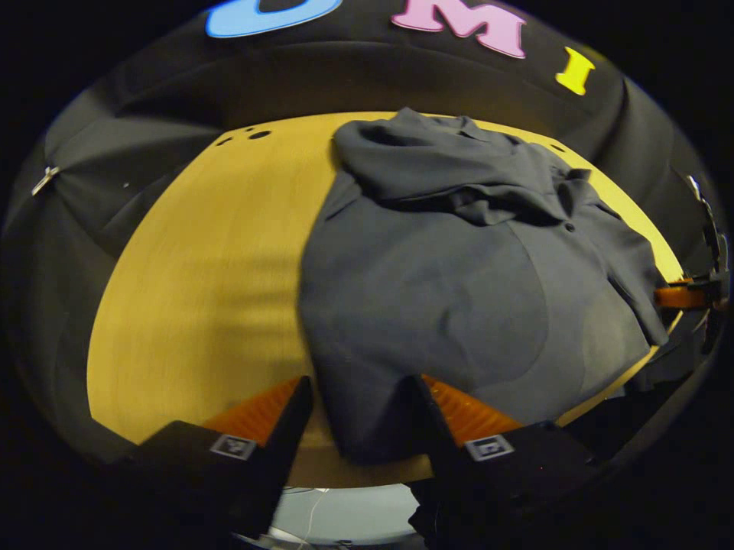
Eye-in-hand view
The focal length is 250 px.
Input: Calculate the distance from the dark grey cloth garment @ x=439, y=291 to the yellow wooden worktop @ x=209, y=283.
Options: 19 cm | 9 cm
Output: 19 cm
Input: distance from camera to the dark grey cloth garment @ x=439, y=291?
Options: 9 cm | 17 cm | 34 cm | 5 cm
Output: 17 cm
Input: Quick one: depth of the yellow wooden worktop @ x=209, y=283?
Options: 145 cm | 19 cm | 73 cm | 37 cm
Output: 19 cm
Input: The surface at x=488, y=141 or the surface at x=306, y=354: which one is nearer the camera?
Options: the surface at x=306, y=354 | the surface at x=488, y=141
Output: the surface at x=306, y=354
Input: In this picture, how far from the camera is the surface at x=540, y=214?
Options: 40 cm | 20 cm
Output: 20 cm
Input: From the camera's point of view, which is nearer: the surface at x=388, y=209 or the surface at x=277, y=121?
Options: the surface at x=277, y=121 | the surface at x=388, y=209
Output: the surface at x=388, y=209
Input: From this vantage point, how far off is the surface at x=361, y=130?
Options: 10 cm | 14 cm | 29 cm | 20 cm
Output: 29 cm
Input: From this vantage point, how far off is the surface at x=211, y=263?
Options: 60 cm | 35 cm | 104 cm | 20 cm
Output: 20 cm
